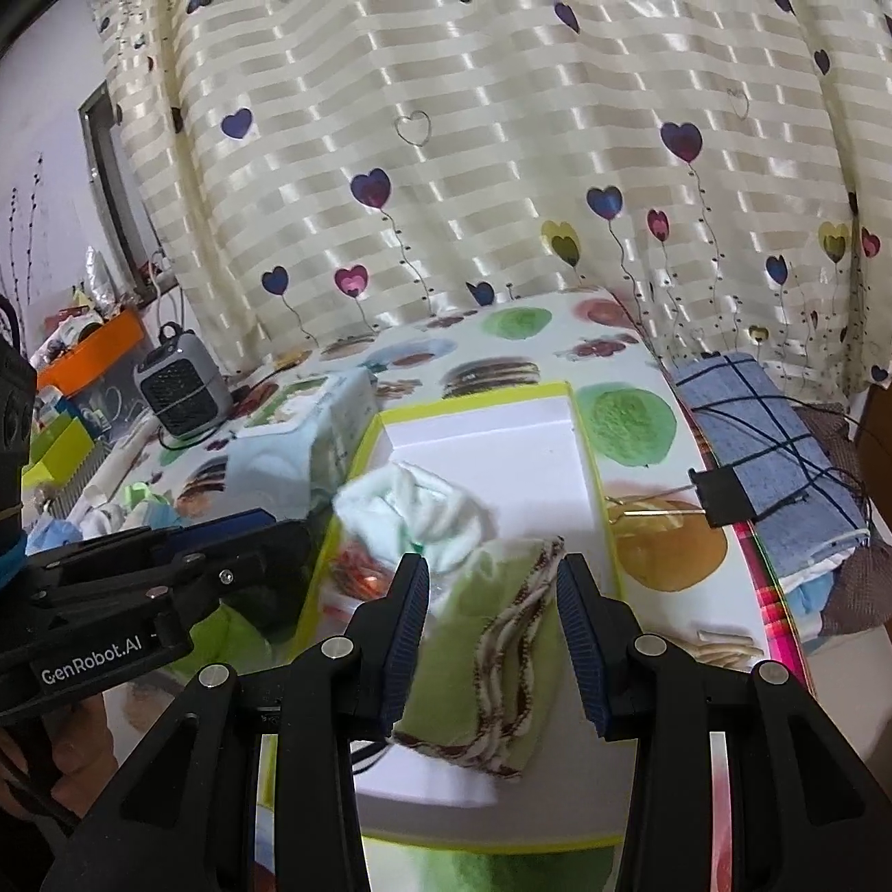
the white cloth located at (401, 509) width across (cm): 6.5
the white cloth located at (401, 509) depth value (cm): 19.9
